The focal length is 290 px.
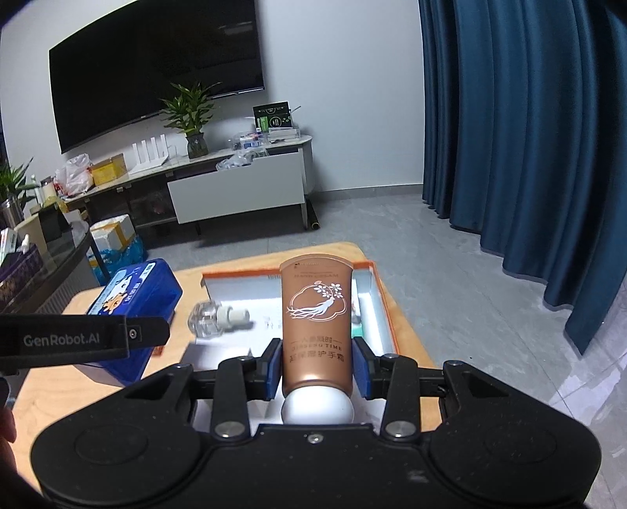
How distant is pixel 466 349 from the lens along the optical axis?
742 millimetres

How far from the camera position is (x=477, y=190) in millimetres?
1187

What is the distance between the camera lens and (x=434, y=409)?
0.748 ft

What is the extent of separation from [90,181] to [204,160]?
2.517 ft

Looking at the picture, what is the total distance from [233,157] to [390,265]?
821 millimetres

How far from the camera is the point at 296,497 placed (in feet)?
0.127

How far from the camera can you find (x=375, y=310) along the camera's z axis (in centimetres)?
33.1

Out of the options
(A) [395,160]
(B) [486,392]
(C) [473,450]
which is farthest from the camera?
(A) [395,160]

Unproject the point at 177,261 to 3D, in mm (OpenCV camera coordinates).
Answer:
(-676, -65, 1316)

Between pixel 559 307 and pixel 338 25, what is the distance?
1.712 m

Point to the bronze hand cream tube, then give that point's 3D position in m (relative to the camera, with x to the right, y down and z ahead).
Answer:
[316,325], at (0.000, 0.023, 0.134)

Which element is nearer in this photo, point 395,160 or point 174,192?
point 174,192

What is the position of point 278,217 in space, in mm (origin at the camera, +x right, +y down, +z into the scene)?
(-212, -324, 1616)

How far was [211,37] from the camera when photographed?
3.526 feet

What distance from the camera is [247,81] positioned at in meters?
1.258

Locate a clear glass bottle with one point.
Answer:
(214, 318)

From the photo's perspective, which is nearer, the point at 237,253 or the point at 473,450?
the point at 473,450

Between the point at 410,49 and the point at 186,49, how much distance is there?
1.238 meters

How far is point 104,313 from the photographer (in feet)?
0.493
